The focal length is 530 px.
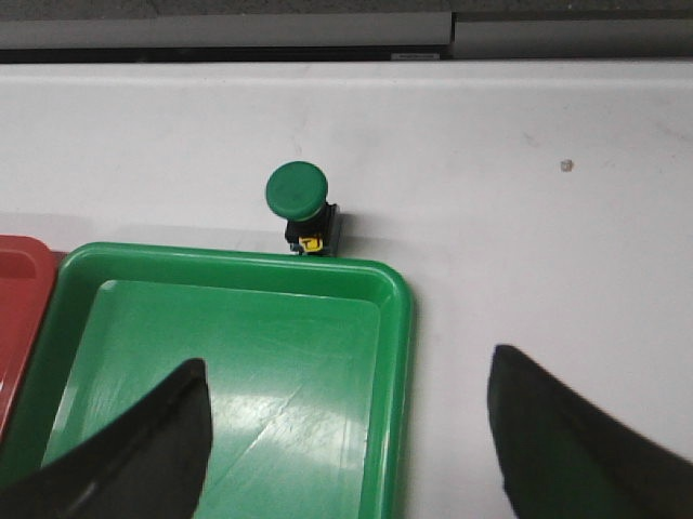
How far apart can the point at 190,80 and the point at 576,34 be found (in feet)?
1.022

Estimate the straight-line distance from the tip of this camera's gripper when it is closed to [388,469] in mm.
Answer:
202

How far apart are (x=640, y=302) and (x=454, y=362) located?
12.3cm

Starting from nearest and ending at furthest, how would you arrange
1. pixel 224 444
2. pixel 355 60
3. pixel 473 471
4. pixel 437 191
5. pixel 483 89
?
1. pixel 473 471
2. pixel 224 444
3. pixel 437 191
4. pixel 483 89
5. pixel 355 60

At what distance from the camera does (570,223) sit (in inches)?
14.34

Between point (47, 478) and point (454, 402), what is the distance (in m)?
0.287

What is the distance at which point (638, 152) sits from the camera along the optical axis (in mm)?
376

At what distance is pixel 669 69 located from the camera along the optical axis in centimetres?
39.8

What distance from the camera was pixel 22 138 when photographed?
465 millimetres

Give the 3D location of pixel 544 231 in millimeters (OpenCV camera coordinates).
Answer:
(137, -10, 364)

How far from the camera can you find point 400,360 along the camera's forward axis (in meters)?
0.319

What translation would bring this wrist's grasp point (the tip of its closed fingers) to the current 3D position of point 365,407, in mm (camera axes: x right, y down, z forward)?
(11, 69, 219)

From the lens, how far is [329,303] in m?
0.364

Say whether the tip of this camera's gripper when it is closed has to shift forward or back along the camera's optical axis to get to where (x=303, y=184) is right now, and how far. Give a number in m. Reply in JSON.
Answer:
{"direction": "forward", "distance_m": 0.200}

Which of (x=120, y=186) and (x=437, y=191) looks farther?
(x=120, y=186)

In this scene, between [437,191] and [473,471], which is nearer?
[473,471]

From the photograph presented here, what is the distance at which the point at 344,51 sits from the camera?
44.6 cm

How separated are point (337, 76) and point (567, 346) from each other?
0.271 metres

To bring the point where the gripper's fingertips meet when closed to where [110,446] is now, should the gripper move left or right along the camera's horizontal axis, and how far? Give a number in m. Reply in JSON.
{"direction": "left", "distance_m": 0.037}

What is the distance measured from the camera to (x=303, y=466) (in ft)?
1.070

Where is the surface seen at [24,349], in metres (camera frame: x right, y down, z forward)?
(-0.207, 0.067, 0.349)

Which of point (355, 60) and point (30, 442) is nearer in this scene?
point (30, 442)

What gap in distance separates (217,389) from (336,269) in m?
0.112

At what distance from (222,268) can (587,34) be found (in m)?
0.315

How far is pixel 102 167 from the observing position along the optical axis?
0.440 m

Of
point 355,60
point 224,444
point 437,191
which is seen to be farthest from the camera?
point 355,60

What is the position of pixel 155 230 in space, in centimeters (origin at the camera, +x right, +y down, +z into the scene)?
(-14.3, -1.2, 40.7)
